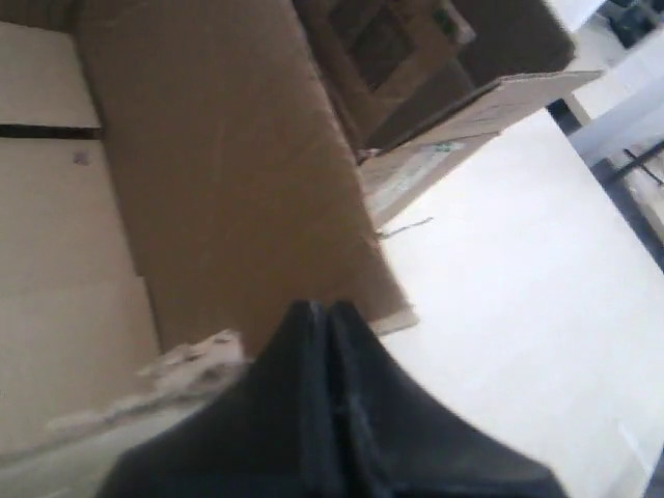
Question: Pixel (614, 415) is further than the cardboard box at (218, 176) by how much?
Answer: Approximately 29.6cm.

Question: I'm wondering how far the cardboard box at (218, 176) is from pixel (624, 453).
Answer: approx 52.0cm

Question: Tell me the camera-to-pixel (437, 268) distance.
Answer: Looks like 52.9cm.

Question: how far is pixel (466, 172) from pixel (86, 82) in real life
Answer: 46.5cm

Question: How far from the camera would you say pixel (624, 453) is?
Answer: Depth: 53.1cm.

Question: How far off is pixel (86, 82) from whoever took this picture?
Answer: It's roughly 38.5cm from the lens.

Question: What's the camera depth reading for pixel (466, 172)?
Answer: That's 67.5cm.

